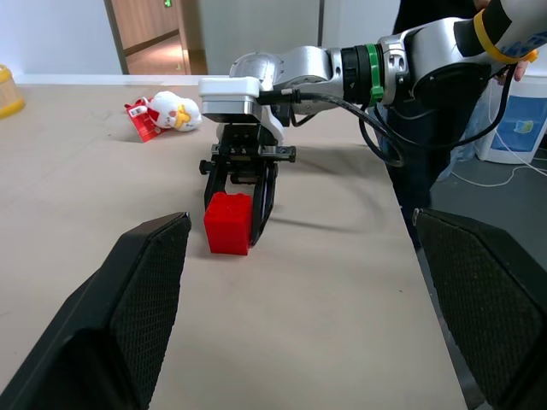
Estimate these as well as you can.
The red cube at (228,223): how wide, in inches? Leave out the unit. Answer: 1.4
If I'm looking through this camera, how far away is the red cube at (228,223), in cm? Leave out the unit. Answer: 25.1
